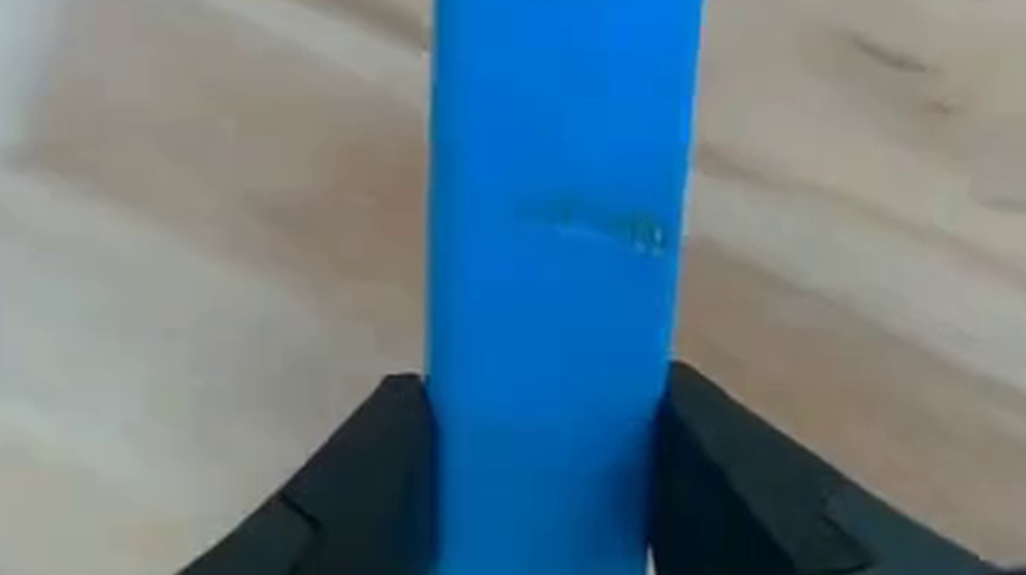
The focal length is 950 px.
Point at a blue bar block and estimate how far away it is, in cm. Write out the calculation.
Position in the image: (568, 13)
Edges: (431, 292), (672, 301)
Size in pixels = √((672 − 431)² + (301 − 292)²) = 241 px
Physical size ≈ 2.3 cm
Distance = focal length × physical size / size in pixels = 950 × 2.3 / 241 = 9.1 cm
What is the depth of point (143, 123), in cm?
15.6
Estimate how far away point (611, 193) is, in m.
0.088
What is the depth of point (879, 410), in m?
0.150
